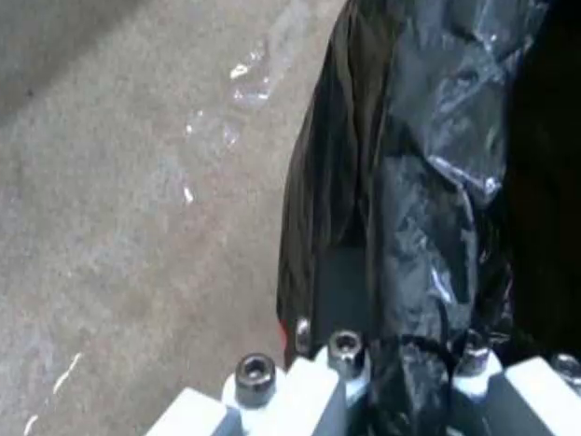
What distance separates pixel (106, 122) from the camera? I need it in meters. Reply in plain English.
Answer:
The z-distance from the camera to pixel (106, 122) is 0.512 meters.
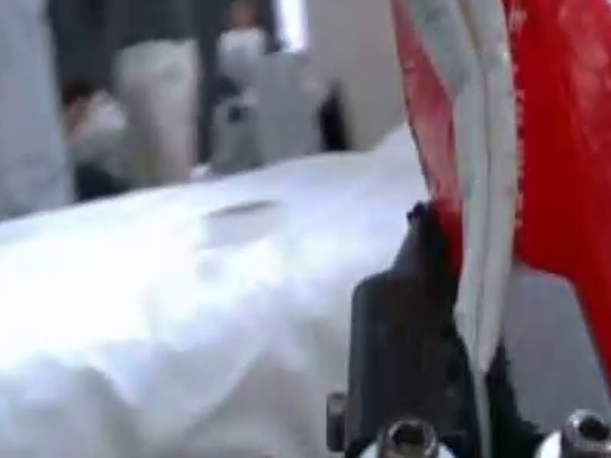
What distance separates pixel (137, 377) from the camera? I need it in meters. Reply in plain English.
Answer:
The z-distance from the camera to pixel (137, 377) is 0.743 meters.
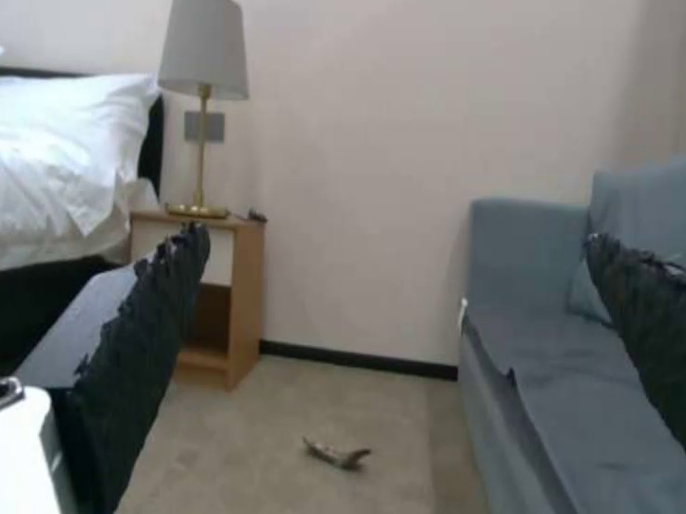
What distance separates pixel (104, 105) from the camera? I need it in meters. Reply in plain English.
Answer:
The z-distance from the camera to pixel (104, 105) is 1.747 meters.
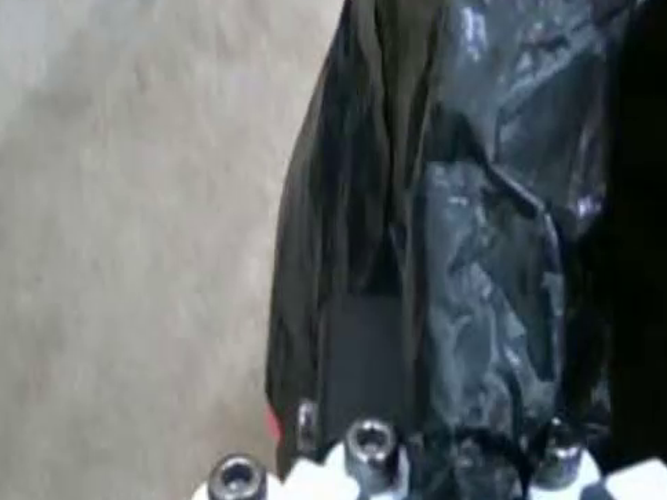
What distance separates pixel (427, 418) from the camera? I need it in meters. Reply in plain English.
Answer:
The z-distance from the camera to pixel (427, 418) is 0.087 meters.
